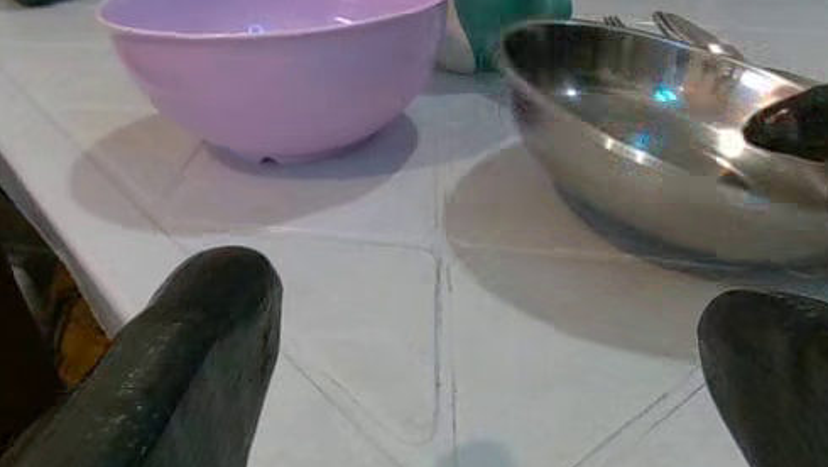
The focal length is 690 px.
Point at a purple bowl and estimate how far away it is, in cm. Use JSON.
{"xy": [283, 61], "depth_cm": 24.1}
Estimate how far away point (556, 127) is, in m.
0.226
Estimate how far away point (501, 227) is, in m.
0.254
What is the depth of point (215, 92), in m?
0.254
